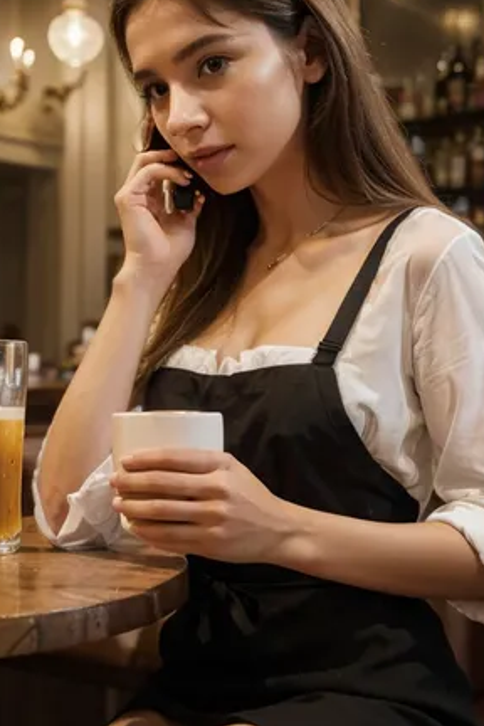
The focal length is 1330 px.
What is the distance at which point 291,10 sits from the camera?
147 cm

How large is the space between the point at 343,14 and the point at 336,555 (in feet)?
2.14

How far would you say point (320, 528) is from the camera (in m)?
1.22

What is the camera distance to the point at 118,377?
4.88ft

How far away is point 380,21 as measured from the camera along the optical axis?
6.77 m

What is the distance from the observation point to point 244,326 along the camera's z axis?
1518 millimetres

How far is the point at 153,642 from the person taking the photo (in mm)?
2550

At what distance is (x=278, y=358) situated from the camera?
1383 mm

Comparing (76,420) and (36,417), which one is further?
(36,417)

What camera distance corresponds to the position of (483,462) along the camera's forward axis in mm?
1265

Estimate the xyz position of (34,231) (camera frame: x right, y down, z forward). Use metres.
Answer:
(-1.32, -0.84, 8.50)

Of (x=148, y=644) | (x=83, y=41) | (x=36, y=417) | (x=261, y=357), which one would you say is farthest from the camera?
(x=83, y=41)

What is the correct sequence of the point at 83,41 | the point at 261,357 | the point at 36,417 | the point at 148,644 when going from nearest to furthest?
the point at 261,357 → the point at 148,644 → the point at 36,417 → the point at 83,41

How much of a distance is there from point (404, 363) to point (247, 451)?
0.60 feet

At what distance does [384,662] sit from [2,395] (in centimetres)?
47

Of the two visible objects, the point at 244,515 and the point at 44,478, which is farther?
the point at 44,478

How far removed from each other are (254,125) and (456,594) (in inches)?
21.6

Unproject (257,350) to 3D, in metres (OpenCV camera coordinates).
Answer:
(0.02, -0.01, 1.41)

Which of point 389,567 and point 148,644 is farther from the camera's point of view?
point 148,644

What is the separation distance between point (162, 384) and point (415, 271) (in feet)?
1.09

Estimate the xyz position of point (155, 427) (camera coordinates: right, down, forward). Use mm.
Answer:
(-75, 56, 1149)

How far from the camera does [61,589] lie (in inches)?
43.9

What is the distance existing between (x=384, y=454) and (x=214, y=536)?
0.81ft
